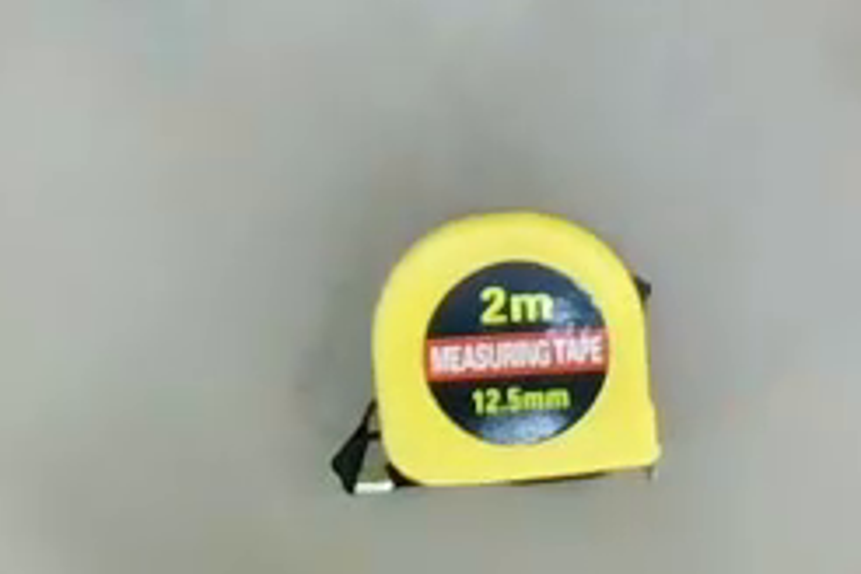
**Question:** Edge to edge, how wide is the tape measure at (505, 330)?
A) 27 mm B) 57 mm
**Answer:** B)

